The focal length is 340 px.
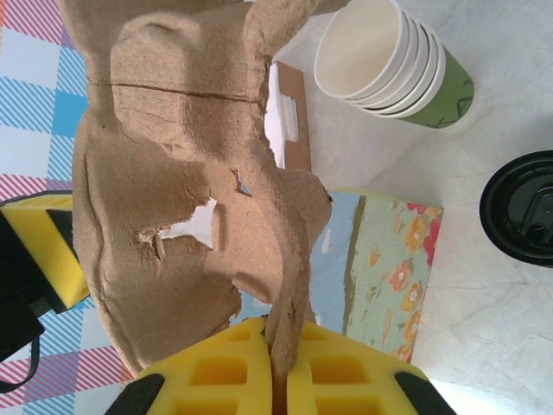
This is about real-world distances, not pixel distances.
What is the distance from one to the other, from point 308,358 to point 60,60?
0.790 metres

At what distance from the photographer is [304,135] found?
56.2 centimetres

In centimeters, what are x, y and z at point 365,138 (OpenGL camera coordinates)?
(13.1, 9.8, -47.6)

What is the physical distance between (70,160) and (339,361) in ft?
2.444

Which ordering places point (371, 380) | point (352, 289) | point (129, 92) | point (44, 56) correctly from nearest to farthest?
point (371, 380)
point (129, 92)
point (352, 289)
point (44, 56)

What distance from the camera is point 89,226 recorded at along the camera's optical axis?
3.94 inches

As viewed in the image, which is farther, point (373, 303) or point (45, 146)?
point (45, 146)

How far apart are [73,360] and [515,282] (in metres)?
0.778

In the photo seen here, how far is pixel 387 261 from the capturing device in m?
0.337

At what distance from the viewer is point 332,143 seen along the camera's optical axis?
525mm

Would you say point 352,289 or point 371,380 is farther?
point 352,289

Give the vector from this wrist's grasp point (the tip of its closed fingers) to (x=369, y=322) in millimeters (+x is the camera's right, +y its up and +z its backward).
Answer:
(95, -78, -245)

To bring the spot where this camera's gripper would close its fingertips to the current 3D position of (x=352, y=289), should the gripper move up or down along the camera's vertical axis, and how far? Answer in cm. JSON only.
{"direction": "down", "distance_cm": 3.9}

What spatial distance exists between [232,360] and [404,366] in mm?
34

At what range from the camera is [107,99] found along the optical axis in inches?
3.57

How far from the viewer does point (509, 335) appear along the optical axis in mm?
323

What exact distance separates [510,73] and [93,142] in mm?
400

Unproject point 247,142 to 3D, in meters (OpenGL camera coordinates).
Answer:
(-0.005, 0.014, -0.071)

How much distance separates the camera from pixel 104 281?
10.5 cm

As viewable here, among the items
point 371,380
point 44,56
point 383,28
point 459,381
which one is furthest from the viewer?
point 44,56

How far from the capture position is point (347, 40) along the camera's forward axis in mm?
307

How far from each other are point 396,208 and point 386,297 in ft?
0.308

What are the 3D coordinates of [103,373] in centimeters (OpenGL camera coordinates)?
(-36.5, -35.6, -72.6)

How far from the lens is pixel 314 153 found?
55.5cm

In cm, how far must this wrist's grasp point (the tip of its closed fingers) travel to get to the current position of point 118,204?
6.0

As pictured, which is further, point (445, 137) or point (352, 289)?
point (445, 137)

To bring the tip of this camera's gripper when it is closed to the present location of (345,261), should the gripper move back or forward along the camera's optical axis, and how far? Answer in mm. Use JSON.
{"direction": "forward", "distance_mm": 209}
